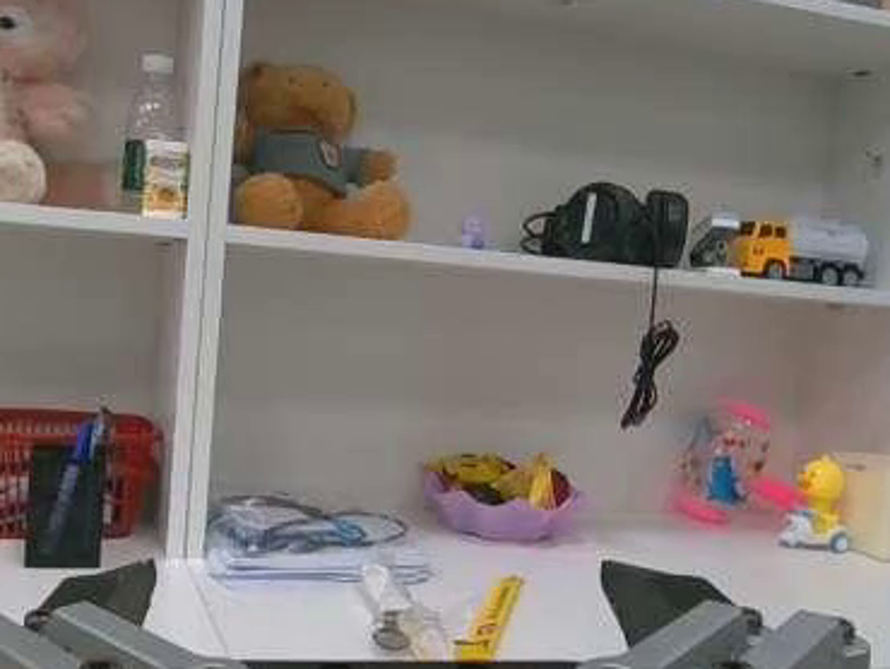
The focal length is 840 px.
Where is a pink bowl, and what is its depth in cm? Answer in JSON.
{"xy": [494, 523], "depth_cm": 98.5}
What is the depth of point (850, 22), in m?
1.022
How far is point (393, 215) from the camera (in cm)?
89.7
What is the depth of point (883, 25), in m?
1.025
